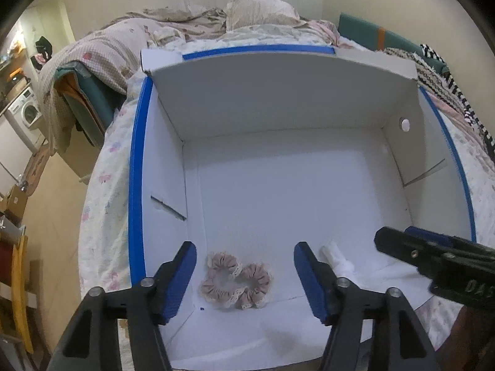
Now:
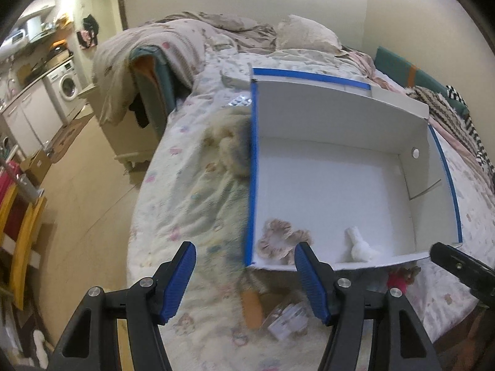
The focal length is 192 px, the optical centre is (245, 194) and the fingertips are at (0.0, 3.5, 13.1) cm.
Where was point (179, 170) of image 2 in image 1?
[107, 202]
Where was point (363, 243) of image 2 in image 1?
[346, 264]
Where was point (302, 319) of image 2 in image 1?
out of view
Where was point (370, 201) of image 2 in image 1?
[351, 200]
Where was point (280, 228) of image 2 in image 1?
[224, 266]
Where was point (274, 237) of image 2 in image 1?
[220, 277]
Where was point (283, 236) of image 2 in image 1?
[230, 276]
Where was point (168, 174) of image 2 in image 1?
[99, 209]
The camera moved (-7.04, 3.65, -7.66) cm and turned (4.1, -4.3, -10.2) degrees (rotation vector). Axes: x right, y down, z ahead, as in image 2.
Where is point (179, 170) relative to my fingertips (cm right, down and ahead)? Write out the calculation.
Match in image 1: (107, 202)
Lens distortion: too large to triangulate
Depth by eye ≈ 32.1 cm
Right of the camera ≈ -11.5 cm
Down from the camera ≈ -4.2 cm
From the fingertips = (right, down, depth) − fingertips = (-11.5, -4.2, 32.1) − (0.0, 3.5, 13.1) = (-11.5, -7.7, 19.0) cm
Between the fingers? no
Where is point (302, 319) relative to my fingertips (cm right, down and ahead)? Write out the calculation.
Match in image 1: out of view, so can't triangulate
Depth by eye ≈ 18.5 cm
Right of the camera ≈ 6.8 cm
Down from the camera ≈ 15.0 cm
From the fingertips = (right, down, depth) − fingertips = (6.8, 15.0, 18.5) − (0.0, 3.5, 13.1) = (6.8, 11.5, 5.4) cm
Between the fingers? no
